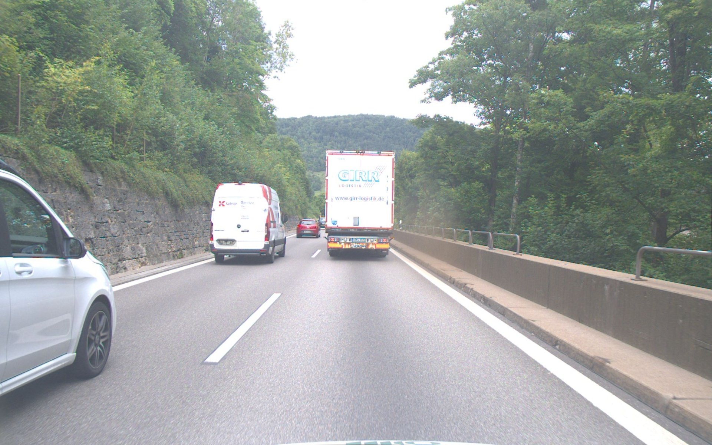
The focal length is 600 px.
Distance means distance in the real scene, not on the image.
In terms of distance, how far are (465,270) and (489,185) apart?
2579cm

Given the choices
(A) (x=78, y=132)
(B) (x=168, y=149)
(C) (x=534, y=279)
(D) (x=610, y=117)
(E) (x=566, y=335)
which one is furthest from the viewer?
(B) (x=168, y=149)

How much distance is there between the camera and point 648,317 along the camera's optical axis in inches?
262

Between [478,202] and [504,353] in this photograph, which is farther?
[478,202]

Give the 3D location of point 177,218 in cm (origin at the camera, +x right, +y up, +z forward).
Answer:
(-672, 0, 2175)

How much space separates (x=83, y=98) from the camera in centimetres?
1512

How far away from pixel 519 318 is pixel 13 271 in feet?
22.9

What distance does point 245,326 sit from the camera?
27.6ft

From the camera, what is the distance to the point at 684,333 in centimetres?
592

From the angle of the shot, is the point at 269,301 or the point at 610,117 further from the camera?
the point at 610,117

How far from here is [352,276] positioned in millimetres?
16039

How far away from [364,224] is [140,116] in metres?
8.22

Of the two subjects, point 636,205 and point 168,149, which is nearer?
point 168,149

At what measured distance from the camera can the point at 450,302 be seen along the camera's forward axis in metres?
11.4

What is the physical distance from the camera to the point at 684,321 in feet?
19.5

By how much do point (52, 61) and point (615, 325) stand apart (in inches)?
599

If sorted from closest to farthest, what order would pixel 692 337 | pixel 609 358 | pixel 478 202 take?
pixel 692 337
pixel 609 358
pixel 478 202

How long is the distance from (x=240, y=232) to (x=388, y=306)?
9039 millimetres

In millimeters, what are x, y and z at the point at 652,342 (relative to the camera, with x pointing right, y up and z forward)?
(3171, -1283, 6521)

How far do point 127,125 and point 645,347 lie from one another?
1703 cm

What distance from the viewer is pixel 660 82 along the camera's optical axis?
78.0 feet

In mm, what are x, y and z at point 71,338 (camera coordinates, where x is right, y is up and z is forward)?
(-2479, -973, 5105)

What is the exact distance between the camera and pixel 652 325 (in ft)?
21.5
